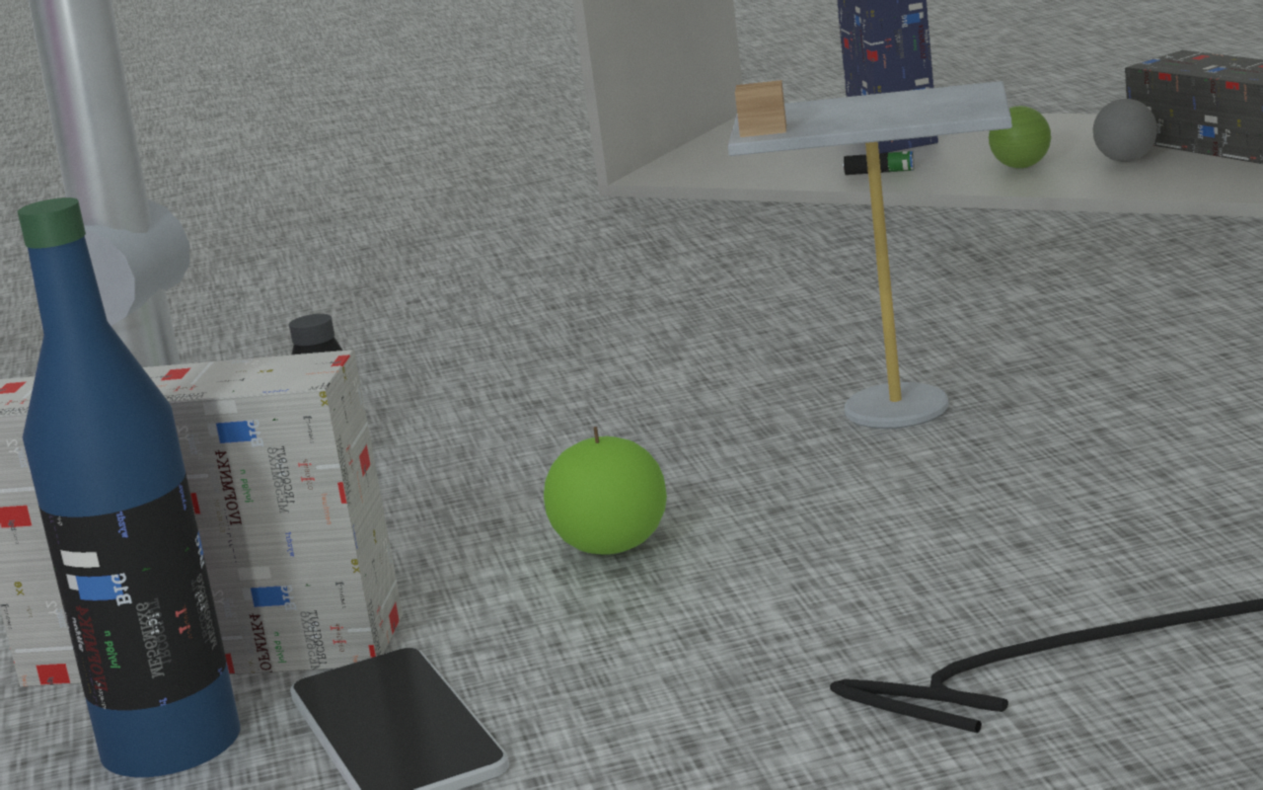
Q1. Determine whether the spot at <397, 712> is located at a distance greater than 2 feet from the camera.
A1. Yes.

Q2. How far back from the lens is the bottle at <119, 523>? Tell me briefly.
A2. Roughly 4 feet.

Q3. How far back from the lens is the phone at <398, 726>? Tell me briefly.
A3. 4 feet or so.

Q4. The spot at <562, 457> or the spot at <644, 27>: which one is nearer the camera? Tell me briefly.
A4. Looks like the spot at <562, 457>.

Q5. Say whether the spot at <854, 415> is located less than 3.4 feet from the camera that shot this.
A5. No.

